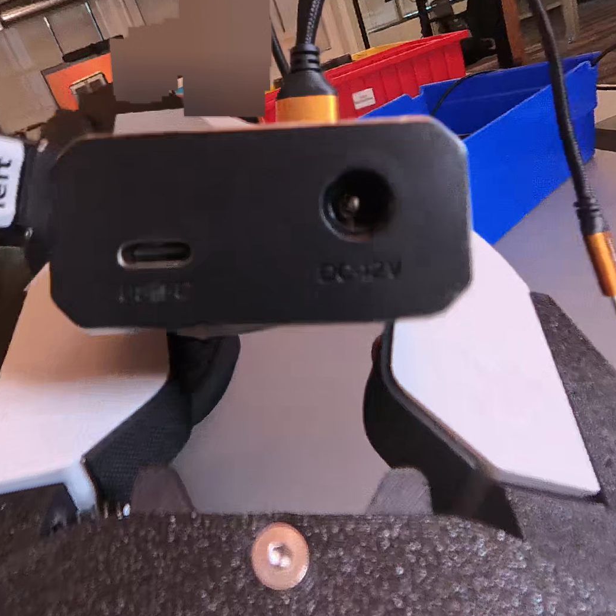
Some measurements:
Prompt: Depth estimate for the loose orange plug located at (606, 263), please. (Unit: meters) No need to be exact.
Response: 0.16 m

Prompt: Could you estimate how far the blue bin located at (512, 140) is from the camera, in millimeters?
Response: 373 mm

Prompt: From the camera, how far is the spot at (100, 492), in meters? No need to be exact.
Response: 0.07 m

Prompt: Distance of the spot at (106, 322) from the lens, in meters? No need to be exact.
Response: 0.06 m

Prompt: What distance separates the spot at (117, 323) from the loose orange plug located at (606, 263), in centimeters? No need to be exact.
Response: 16 cm

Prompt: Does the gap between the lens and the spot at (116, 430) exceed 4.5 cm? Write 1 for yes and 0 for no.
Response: 1

